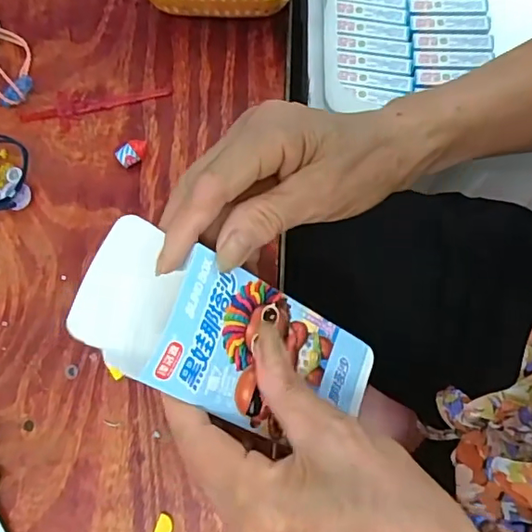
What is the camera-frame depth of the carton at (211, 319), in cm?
24.6
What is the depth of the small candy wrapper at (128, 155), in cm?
34.1
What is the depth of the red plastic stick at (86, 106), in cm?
35.5
